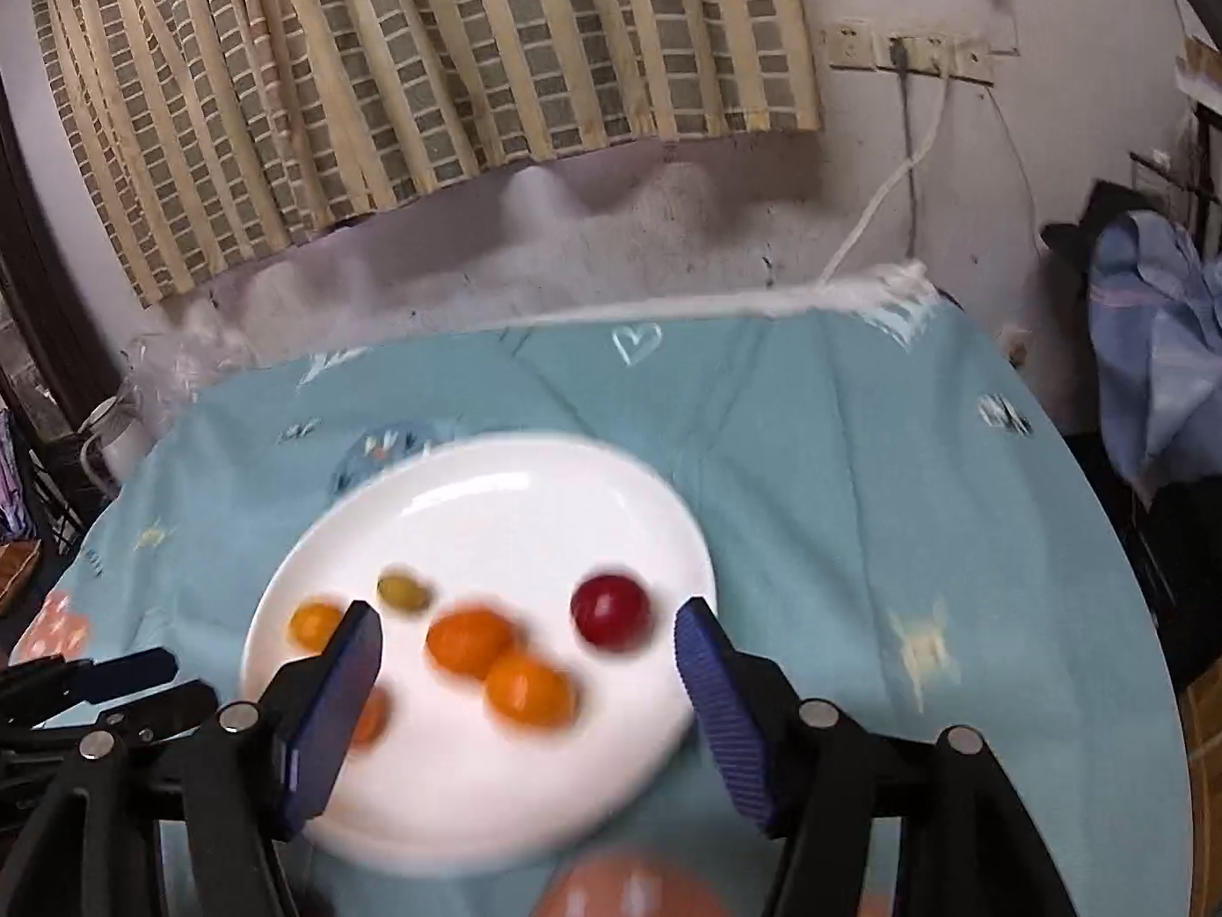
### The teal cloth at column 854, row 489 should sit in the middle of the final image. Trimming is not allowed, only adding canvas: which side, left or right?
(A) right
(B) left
(A) right

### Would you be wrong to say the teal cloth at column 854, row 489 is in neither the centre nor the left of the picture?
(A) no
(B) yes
(A) no

